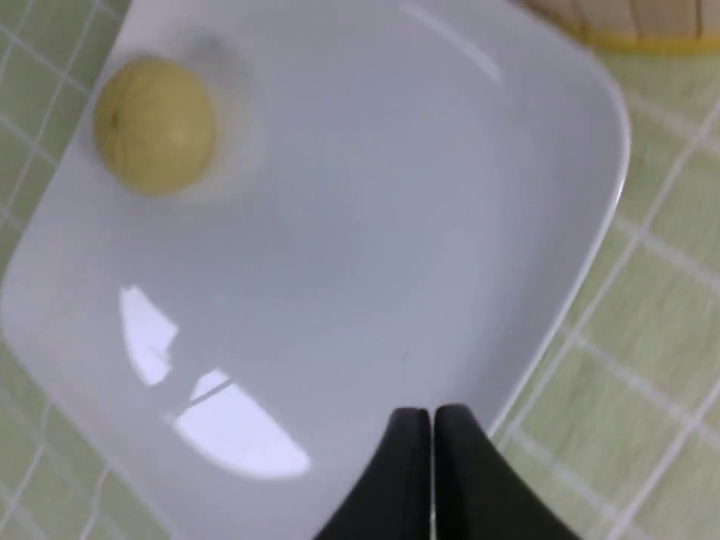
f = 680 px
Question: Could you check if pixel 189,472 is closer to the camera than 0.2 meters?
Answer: No.

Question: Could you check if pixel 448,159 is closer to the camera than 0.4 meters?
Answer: Yes.

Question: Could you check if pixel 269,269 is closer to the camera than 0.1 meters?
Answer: No.

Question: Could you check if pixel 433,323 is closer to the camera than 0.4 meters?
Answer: Yes.

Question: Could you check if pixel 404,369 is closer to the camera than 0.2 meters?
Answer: No.

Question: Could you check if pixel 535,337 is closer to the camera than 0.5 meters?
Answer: Yes.

